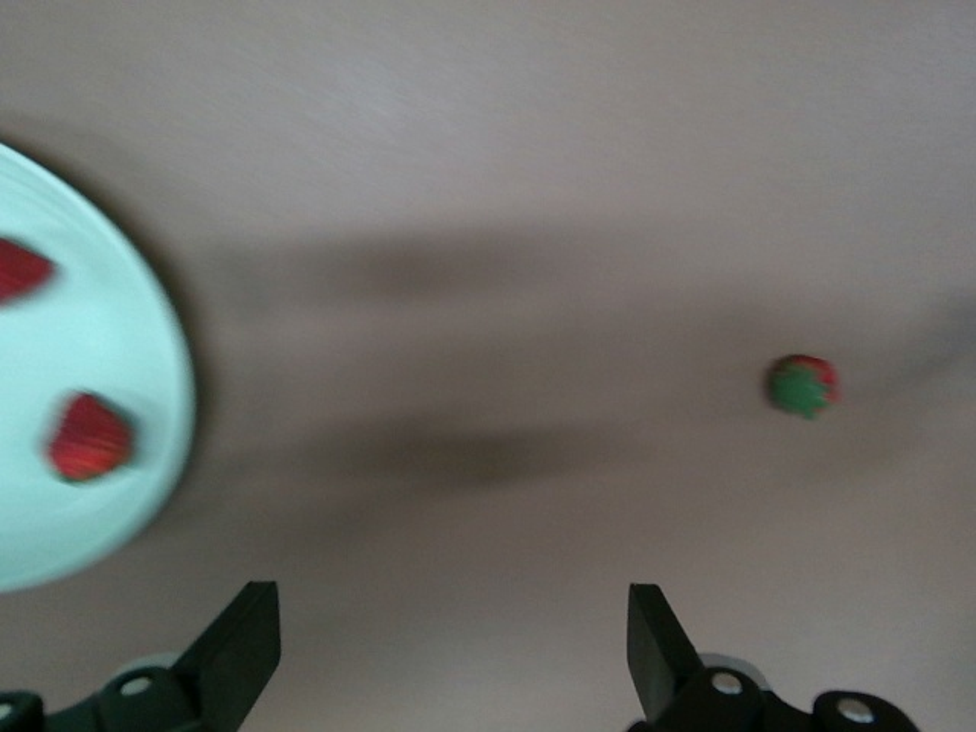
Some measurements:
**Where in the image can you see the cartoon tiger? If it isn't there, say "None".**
None

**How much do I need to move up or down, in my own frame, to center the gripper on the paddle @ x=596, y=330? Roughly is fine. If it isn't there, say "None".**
None

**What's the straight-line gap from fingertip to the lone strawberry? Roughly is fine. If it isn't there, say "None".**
about 23 cm

